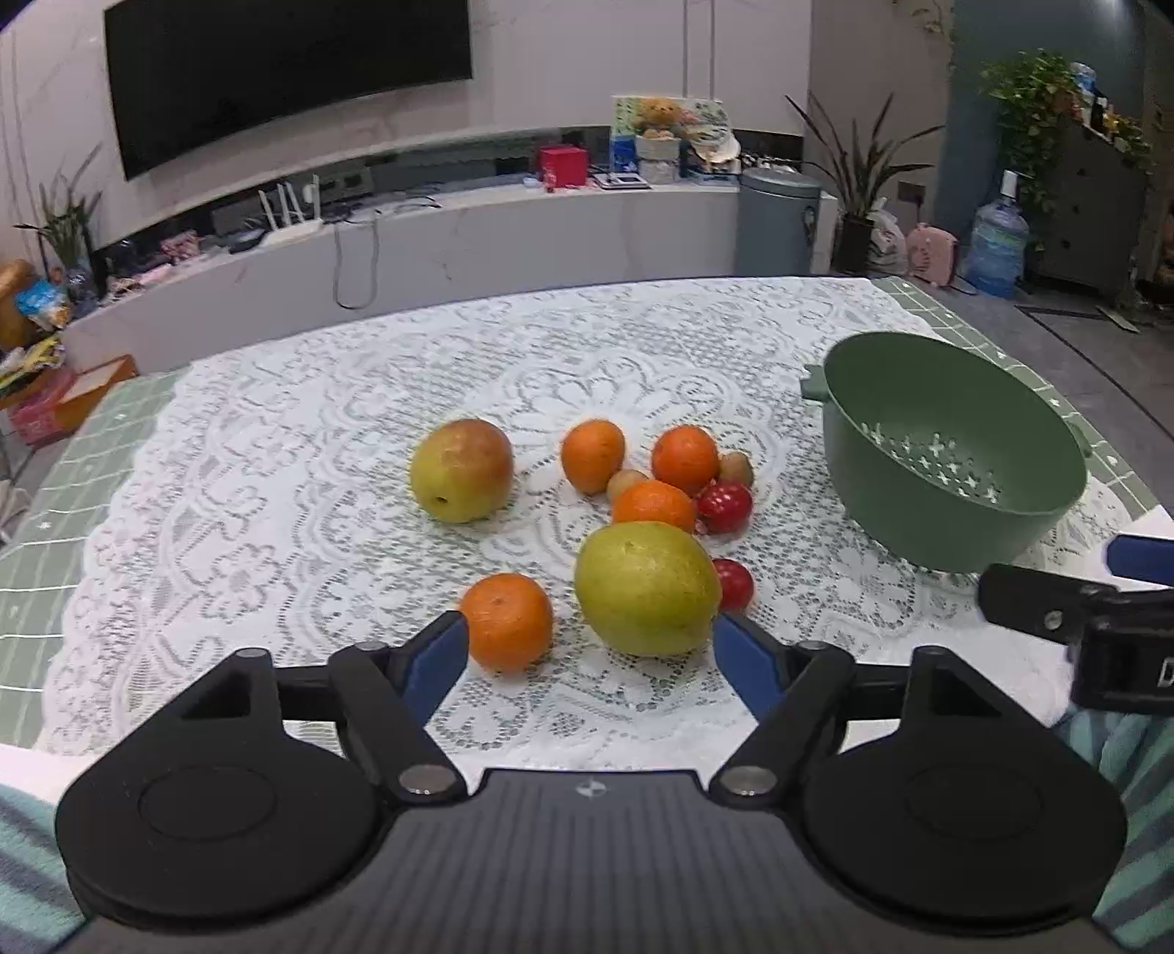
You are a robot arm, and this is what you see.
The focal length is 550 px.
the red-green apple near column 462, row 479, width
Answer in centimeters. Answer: 6.3
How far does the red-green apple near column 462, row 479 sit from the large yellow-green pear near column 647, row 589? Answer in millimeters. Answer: 129
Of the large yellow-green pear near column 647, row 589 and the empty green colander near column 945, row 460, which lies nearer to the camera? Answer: large yellow-green pear
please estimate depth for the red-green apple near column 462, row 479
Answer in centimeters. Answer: 30.4
